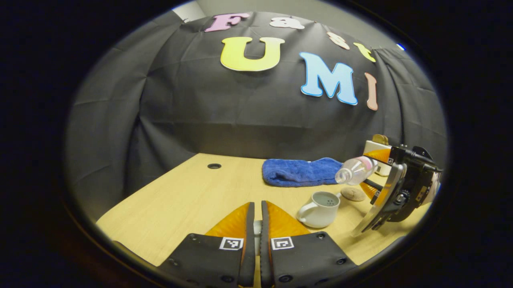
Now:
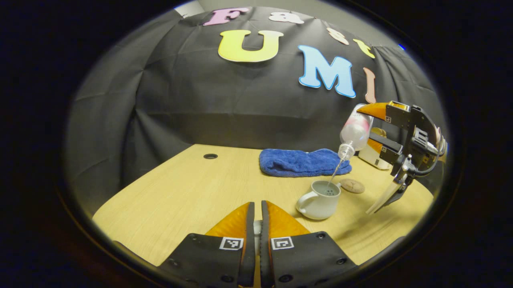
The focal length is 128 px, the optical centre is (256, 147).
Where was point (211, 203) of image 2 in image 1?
[214, 213]
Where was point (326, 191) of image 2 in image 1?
[327, 201]
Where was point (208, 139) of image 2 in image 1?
[212, 149]
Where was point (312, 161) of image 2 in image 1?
[313, 171]
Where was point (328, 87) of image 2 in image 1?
[330, 95]
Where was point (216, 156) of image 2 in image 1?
[220, 166]
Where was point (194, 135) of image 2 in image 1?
[198, 144]
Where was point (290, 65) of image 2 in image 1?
[292, 74]
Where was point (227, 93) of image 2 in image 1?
[230, 103]
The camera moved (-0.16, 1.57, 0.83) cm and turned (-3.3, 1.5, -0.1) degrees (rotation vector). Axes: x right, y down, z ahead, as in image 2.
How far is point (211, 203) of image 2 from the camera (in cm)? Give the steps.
In image 1: (214, 213)
Lens distortion: too large to triangulate
Depth by eye ≈ 23.7 cm
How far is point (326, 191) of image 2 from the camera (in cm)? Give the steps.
In image 1: (327, 201)
Lens distortion: too large to triangulate
Depth by eye ≈ 22.2 cm
